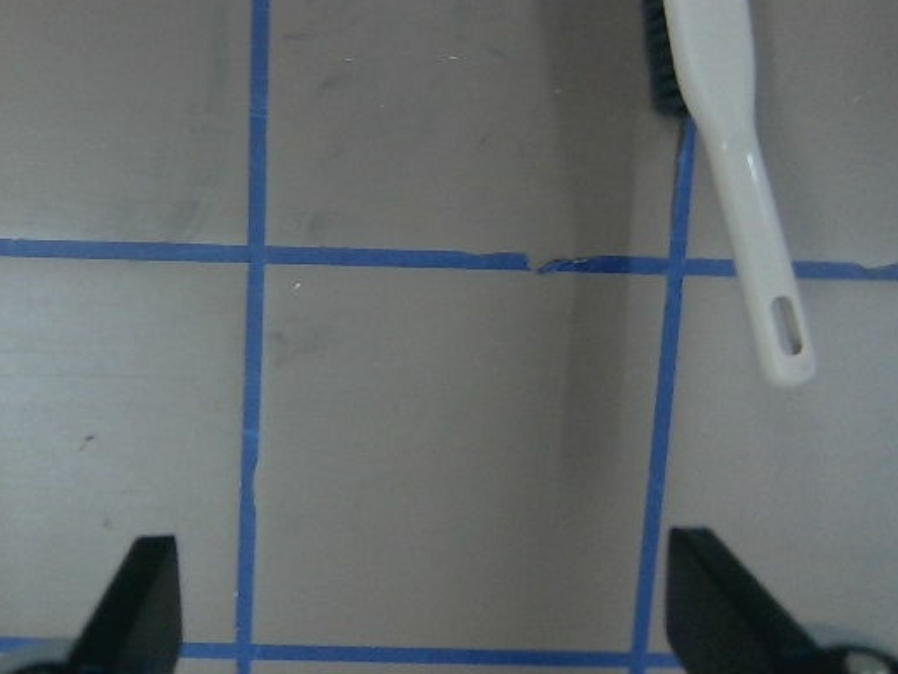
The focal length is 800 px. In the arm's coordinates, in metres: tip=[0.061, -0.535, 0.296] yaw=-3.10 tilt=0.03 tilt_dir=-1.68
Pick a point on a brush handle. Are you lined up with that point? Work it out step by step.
Brush handle: pixel (764, 268)
Going straight down, the gripper lands at: (380, 329)
Offset right in the image: about 0.180 m
Offset up in the image: about 0.038 m
Image right, in the arm's axes = (cos(yaw), sin(yaw)) = (cos(-3.10), sin(-3.10)) = (-0.999, -0.042)
Image up, in the arm's axes = (-sin(yaw), cos(yaw)) = (0.042, -0.999)
Move = offset right * image right + offset up * image up = 0.180 * (-0.999, -0.042) + 0.038 * (0.042, -0.999) = (-0.178, -0.046) m
New position = tip + move = (0.061, -0.535) + (-0.178, -0.046) = (-0.117, -0.581) m
Length of the move = sqrt((-0.178)^2 + (-0.046)^2) = 0.184 m
Lined up (within 0.02 m)? 0.184 >= 0.02, so no
